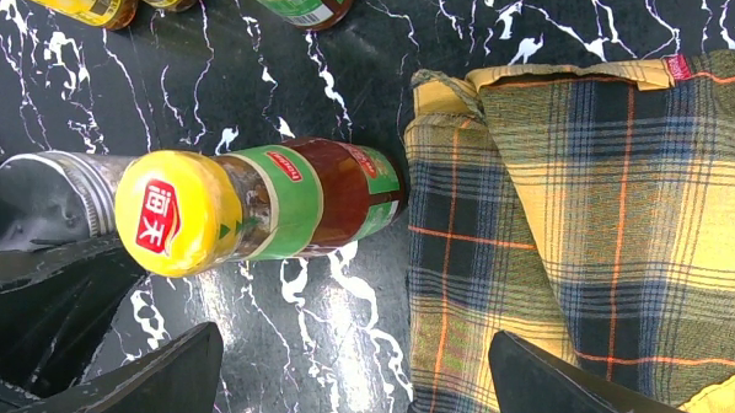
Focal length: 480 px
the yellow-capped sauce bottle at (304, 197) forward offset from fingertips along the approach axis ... 45 mm.
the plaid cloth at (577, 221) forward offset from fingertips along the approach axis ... 82 mm.
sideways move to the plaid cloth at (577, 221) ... Right by 105 mm.
